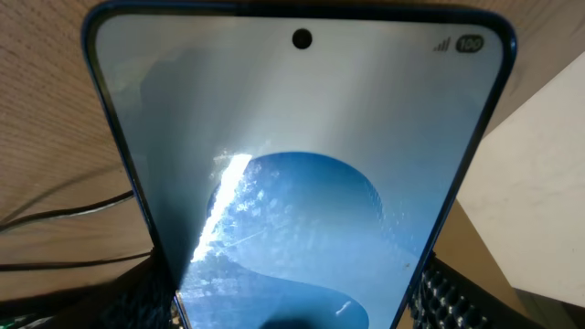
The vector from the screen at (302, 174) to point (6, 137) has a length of 13.8 cm.
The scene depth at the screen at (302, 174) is 7.3 cm.
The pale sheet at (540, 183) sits 51.3 cm from the camera.
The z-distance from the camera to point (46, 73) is 10.7 cm.
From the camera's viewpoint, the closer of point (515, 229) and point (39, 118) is point (39, 118).
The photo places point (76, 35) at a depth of 9.9 cm.
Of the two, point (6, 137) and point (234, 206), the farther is point (6, 137).
